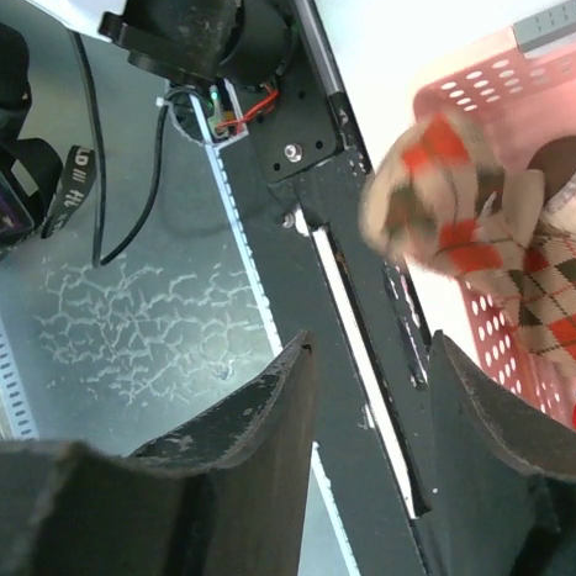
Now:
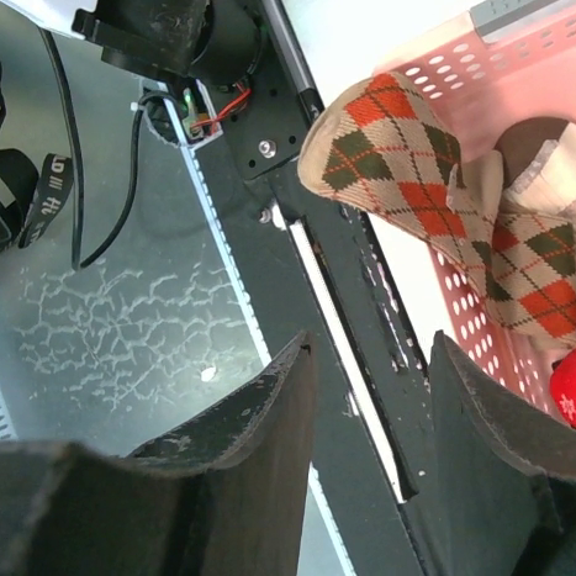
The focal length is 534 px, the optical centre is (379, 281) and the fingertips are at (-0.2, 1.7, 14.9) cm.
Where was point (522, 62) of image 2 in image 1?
[563, 77]
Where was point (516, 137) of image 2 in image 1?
[552, 155]
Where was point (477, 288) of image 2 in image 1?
[509, 316]
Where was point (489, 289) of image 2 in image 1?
[520, 316]
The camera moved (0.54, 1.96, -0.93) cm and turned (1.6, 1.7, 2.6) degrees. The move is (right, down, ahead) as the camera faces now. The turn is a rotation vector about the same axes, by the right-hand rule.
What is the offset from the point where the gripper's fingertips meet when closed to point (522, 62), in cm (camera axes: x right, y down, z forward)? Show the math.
Same point in image 1: (563, 77)
Lens distortion: small
Corrected for the turn = (563, 77) rotated by (-1.6, -1.7, -2.6) degrees = (535, 88)
Parallax in y = 88 − 62 = 26 px
Pixels from centre = 88 − 281 = -193 px
Depth = (focal length × move down − pixels from centre × move ahead) / parallax = (534 × 1.96 − (-193) × (-0.93)) / 26 = (1046.64 − 179.49) / 26 = 867.15 / 26 = 33.4 cm
Right of the camera = (x − centre x) × depth / focal length = (522 − 379) × 33.4 / 534 = 8.9 cm
Down from the camera = (y − centre y) × depth / focal length = (62 − 281) × 33.4 / 534 = -13.7 cm
Offset = (right, down, depth) − fingertips = (8.9, -13.7, 33.4) − (-0.2, 1.7, 14.9) = (9.1, -15.4, 18.5) cm
Would closing now pinch that exact spot? no
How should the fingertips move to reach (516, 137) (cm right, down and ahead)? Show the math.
Same point in image 1: (552, 155)
Lens distortion: small
Corrected for the turn = (552, 155) rotated by (-1.6, -1.7, -2.6) degrees = (528, 164)
Parallax in y = 164 − 137 = 27 px
Pixels from centre = 164 − 281 = -117 px
Depth = (focal length × move down − pixels from centre × move ahead) / parallax = (534 × 1.96 − (-117) × (-0.93)) / 27 = (1046.64 − 108.81) / 27 = 937.83 / 27 = 34.7 cm
Right of the camera = (x − centre x) × depth / focal length = (516 − 379) × 34.7 / 534 = 8.9 cm
Down from the camera = (y − centre y) × depth / focal length = (137 − 281) × 34.7 / 534 = -9.4 cm
Offset = (right, down, depth) − fingertips = (8.9, -9.4, 34.7) − (-0.2, 1.7, 14.9) = (9.1, -11.1, 19.8) cm
Would closing now pinch that exact spot? no
